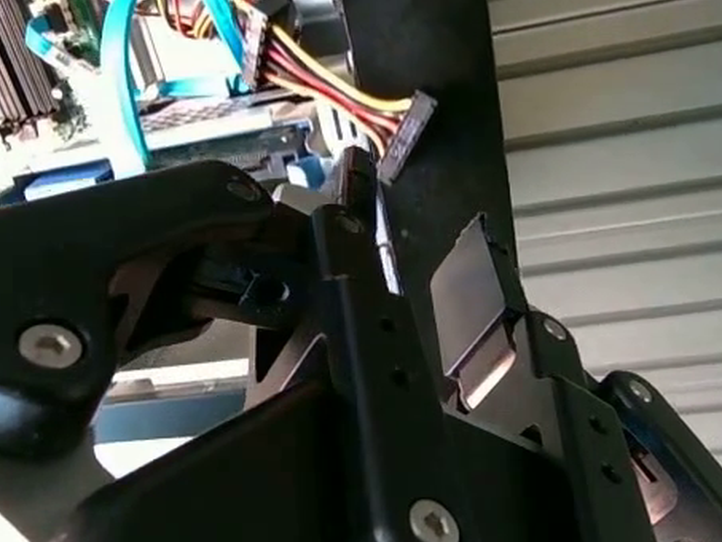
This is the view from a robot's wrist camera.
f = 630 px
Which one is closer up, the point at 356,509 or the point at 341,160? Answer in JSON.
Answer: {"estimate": "point at 356,509"}
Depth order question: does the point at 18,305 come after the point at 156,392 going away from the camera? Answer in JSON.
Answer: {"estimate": false}
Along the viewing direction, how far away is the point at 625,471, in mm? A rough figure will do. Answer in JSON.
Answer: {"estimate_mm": 89}
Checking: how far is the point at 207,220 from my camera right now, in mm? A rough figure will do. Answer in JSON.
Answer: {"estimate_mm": 98}
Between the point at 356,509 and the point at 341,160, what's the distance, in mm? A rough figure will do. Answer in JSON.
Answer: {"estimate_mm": 94}
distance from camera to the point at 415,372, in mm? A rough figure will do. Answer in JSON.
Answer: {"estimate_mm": 86}
